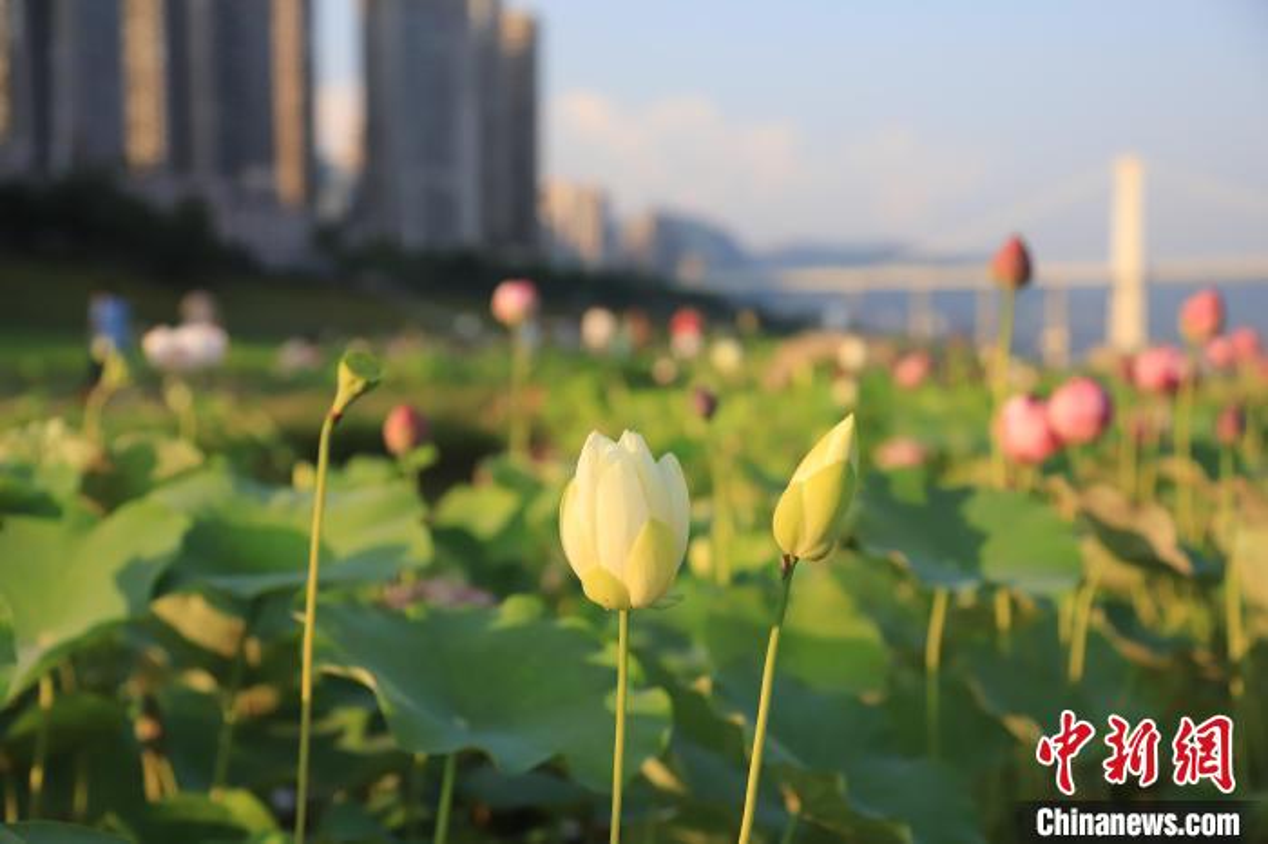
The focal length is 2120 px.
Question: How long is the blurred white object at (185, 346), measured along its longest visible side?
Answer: 0.18 m

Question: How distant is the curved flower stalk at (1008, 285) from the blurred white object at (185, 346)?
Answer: 1.74 m

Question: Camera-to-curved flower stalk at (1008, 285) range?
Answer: 3.67 m

